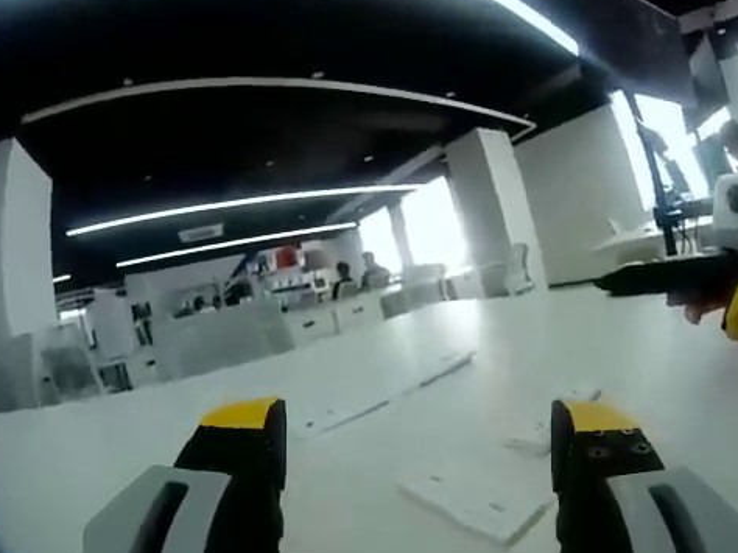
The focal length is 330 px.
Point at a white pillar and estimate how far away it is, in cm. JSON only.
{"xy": [486, 178], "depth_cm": 438.5}
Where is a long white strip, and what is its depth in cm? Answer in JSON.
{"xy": [330, 228], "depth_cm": 551.8}
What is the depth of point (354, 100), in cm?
318.3
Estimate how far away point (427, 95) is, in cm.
343.7
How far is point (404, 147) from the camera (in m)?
4.615
